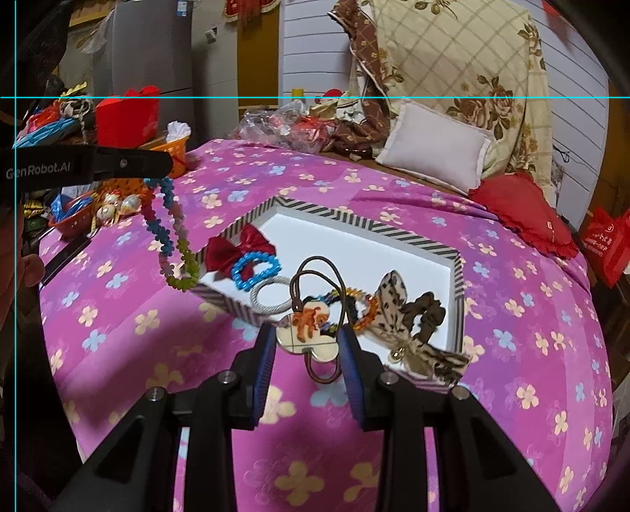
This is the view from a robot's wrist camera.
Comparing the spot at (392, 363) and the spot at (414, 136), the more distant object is the spot at (414, 136).
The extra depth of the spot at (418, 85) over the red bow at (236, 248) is fifteen inches.
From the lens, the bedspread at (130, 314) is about ten inches away.
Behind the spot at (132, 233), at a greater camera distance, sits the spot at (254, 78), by twenty-eight inches.
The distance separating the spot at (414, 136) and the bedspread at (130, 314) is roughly forty inches.
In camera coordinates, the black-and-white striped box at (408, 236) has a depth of thirteen inches.
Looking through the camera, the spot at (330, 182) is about twenty-three inches away.
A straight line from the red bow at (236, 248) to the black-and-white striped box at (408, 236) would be ten inches long.
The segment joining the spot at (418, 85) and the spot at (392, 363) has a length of forty-two inches.
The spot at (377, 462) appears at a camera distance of six inches.
